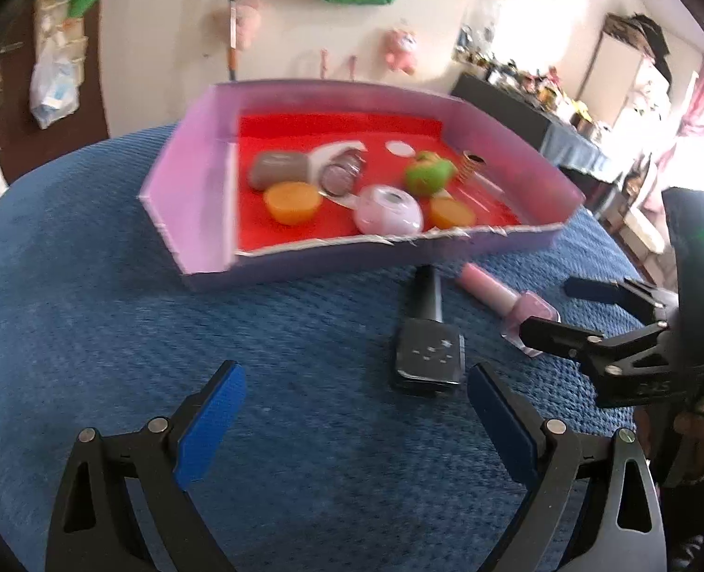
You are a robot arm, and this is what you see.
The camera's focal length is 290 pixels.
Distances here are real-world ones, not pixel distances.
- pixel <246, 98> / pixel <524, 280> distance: 12.5 in
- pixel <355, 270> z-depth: 6.7 in
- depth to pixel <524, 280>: 7.9 in
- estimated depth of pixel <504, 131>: 10.3 in
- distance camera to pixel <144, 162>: 9.0 in
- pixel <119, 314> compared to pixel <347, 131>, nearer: Pixel <119, 314>
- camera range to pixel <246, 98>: 9.5 in
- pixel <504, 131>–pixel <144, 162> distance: 15.8 in
